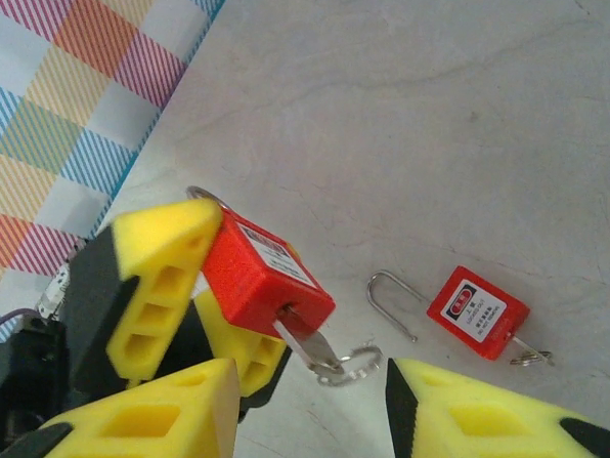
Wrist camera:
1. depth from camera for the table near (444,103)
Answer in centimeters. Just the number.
32.0
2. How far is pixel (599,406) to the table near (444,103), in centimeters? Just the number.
22.6
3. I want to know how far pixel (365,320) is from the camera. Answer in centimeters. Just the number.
30.5
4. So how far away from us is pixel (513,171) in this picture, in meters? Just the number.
0.270
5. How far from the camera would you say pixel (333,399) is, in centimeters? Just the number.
30.1
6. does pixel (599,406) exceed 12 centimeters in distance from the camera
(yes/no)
yes
